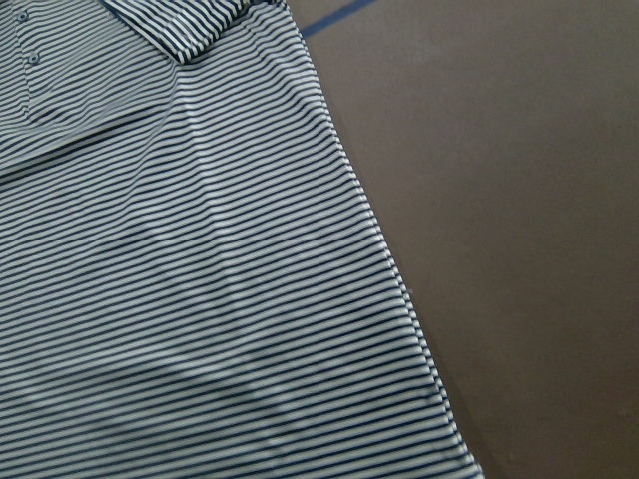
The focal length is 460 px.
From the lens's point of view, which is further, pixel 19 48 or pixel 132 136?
pixel 19 48

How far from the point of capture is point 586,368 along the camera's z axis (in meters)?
0.270

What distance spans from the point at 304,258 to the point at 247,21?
0.223m

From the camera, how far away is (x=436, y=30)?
1.138 ft

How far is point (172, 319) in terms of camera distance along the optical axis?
347 mm

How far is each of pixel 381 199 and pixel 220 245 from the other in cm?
12.7

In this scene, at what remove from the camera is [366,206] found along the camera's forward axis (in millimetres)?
309

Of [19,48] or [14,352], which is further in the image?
[19,48]

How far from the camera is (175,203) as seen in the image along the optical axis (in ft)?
1.234

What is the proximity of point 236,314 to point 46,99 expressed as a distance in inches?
11.77

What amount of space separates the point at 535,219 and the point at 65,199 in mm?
381

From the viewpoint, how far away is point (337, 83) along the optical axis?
363mm

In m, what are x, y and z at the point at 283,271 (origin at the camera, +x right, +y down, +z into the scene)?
(-0.027, 0.024, 0.330)

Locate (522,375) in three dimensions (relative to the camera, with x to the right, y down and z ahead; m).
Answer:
(0.123, 0.084, 0.280)

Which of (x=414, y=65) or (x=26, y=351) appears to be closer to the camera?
(x=414, y=65)

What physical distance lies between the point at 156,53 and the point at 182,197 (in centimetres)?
15.4

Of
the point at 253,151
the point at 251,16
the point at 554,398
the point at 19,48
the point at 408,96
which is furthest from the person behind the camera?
the point at 19,48

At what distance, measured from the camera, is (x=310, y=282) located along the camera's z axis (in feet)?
1.045

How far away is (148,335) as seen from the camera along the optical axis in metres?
0.348

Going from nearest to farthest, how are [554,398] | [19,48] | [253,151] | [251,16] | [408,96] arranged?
[554,398]
[408,96]
[253,151]
[251,16]
[19,48]

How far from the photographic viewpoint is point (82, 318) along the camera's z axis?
14.50 inches

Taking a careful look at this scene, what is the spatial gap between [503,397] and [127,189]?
0.327 meters

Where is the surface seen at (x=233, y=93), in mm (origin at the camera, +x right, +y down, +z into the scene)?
(-73, -121, 386)
